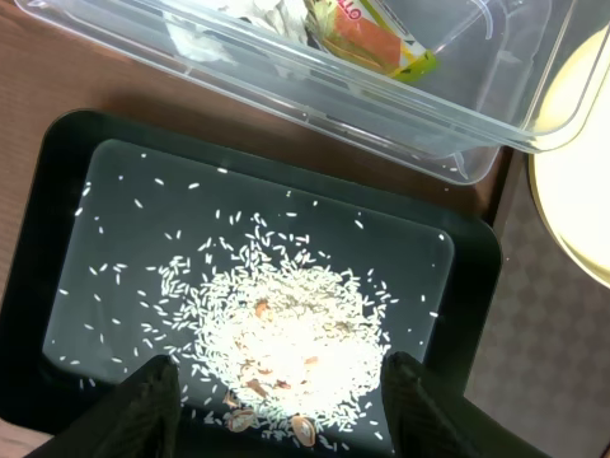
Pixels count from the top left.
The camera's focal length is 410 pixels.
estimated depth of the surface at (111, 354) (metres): 0.26
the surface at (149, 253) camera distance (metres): 0.26
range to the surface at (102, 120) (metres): 0.23
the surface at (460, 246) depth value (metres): 0.27
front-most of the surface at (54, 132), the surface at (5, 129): surface at (54, 132)
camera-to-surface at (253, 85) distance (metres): 0.26
